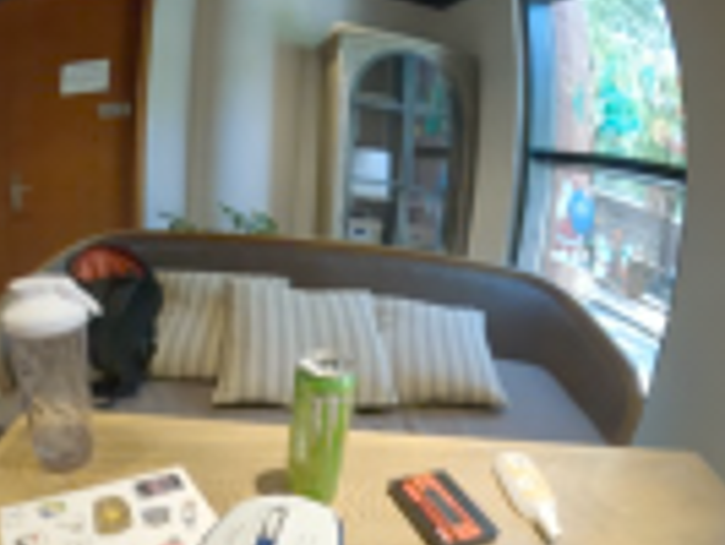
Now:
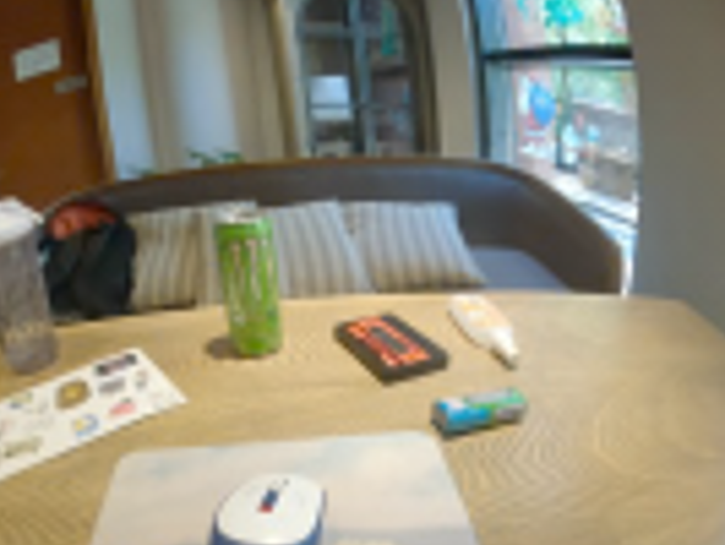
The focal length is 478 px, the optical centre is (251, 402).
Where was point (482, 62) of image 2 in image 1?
[527, 159]
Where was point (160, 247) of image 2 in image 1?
[187, 311]
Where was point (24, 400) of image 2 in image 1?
[56, 508]
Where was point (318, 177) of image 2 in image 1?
[356, 264]
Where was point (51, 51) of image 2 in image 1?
[101, 71]
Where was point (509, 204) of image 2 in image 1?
[538, 318]
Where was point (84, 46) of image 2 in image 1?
[134, 73]
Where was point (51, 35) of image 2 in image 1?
[104, 54]
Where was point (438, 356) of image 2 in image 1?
[489, 531]
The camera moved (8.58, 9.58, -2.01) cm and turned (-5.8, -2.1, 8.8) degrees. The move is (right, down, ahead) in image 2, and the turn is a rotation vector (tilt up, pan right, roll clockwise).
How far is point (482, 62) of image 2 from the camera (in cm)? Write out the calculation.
In image 1: (527, 159)
Lens distortion: too large to triangulate
Depth ≈ 170.4 cm
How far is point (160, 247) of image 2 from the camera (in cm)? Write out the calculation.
In image 1: (187, 311)
Lens distortion: too large to triangulate
Depth ≈ 139.3 cm
